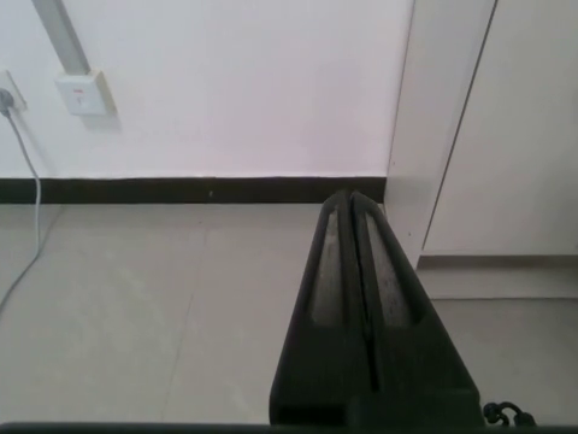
closer one? point x=430, y=227 / point x=54, y=265
Answer in a sentence. It's point x=430, y=227.
closer one? point x=52, y=65 / point x=198, y=174
Answer in a sentence. It's point x=52, y=65.
closer one? point x=205, y=151 / point x=358, y=41
Answer in a sentence. It's point x=358, y=41.
Depth to the floor at pixel x=175, y=315, please. Answer in a sentence. That's 62 cm.
Camera-to-point x=506, y=301 range? Answer in a sentence. Point x=506, y=301 sits about 62 cm away.
What is the direct line distance between point x=52, y=65 and the floor at pixel x=175, y=315? Tell me briefly. Somewhere around 42 cm.
